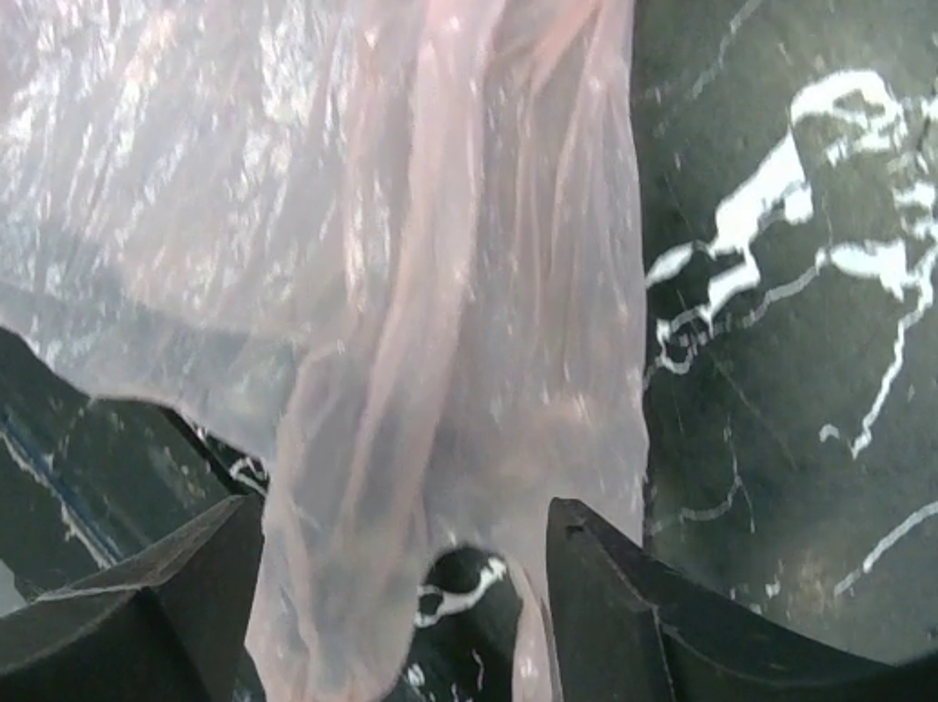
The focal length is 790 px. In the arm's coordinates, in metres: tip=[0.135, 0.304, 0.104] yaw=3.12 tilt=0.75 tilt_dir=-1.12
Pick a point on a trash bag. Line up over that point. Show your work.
Trash bag: pixel (269, 185)
Where the gripper would land: (521, 424)
Gap right in the picture ≈ -0.076 m
Gap up in the picture ≈ 0.066 m
Picture right, in the arm's axes = (cos(yaw), sin(yaw)) = (cos(3.12), sin(3.12)) = (-1.000, 0.022)
Picture up, in the arm's axes = (-sin(yaw), cos(yaw)) = (-0.022, -1.000)
Move = gap right × picture right + gap up × picture up = -0.076 × (-1.000, 0.022) + 0.066 × (-0.022, -1.000) = (0.075, -0.068) m
New position = tip + move = (0.135, 0.304) + (0.075, -0.068) = (0.210, 0.236) m
Distance to move = √(0.075² + (-0.068)²) = 0.101 m
Lined up to begin with (within 0.02 m)? 0.101 ≥ 0.02, so no
